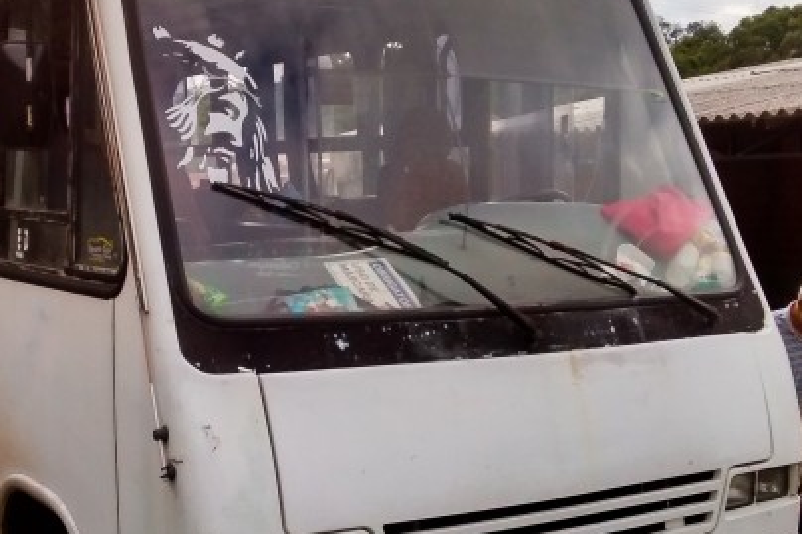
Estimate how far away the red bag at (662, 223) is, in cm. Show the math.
Endpoints: (605, 203), (674, 255)
Physical size ≈ 27.7 cm
Size in pixels = √((674 − 605)² + (255 − 203)²) = 86 px
Focal length ≈ 1240 px
Distance from the camera = focal length × physical size / size in pixels = 1240 × 27.7 / 86 = 399.4 cm
